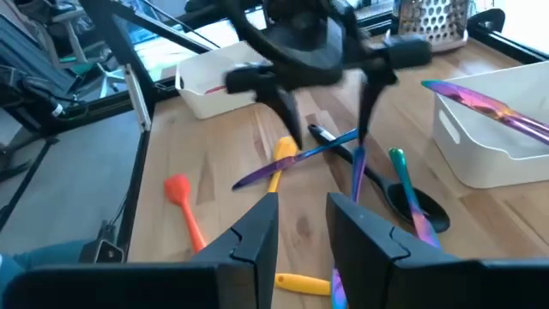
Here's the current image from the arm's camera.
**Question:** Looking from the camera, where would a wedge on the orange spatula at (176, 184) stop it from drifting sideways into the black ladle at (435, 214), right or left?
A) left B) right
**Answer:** B

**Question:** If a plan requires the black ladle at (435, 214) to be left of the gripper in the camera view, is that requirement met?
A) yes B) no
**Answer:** B

